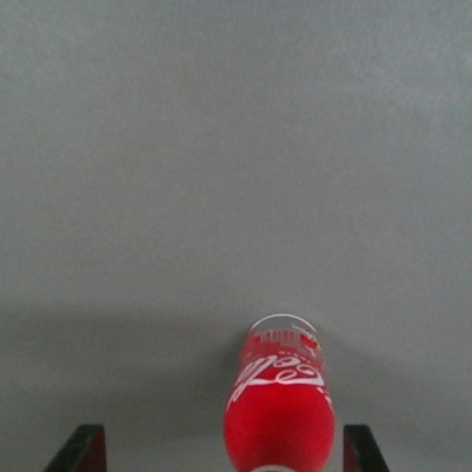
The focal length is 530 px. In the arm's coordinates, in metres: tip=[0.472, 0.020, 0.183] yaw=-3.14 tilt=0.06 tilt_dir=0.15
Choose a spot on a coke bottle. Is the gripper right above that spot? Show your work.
Coke bottle: pixel (278, 443)
Where the gripper would land: (255, 303)
Gap right in the picture ≈ 0.017 m
Gap up in the picture ≈ -0.021 m
Picture right, in the arm's axes = (cos(yaw), sin(yaw)) = (cos(-3.14), sin(-3.14)) = (-1.000, -0.002)
Picture up, in the arm's axes = (-sin(yaw), cos(yaw)) = (0.002, -1.000)
Move = gap right × picture right + gap up × picture up = 0.017 × (-1.000, -0.002) + (-0.021) × (0.002, -1.000) = (-0.017, 0.021) m
New position = tip + move = (0.472, 0.020) + (-0.017, 0.021) = (0.455, 0.041) m
Length of the move = √((-0.017)² + 0.021²) = 0.027 m
Lined up (within 0.02 m)? 0.027 ≥ 0.02, so no
